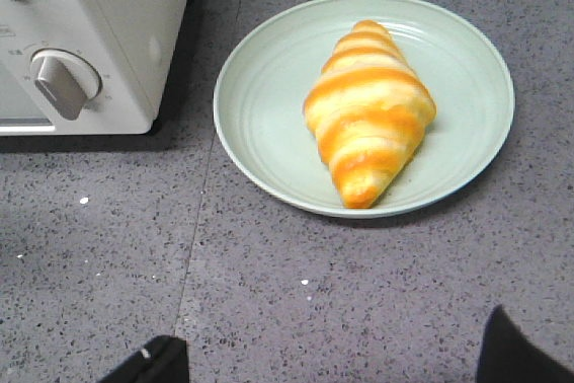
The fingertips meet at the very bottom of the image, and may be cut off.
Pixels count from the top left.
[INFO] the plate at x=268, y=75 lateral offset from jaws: 4.4 cm to the left
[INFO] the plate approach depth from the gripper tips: 29.0 cm
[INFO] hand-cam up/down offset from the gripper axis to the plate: 4.9 cm up
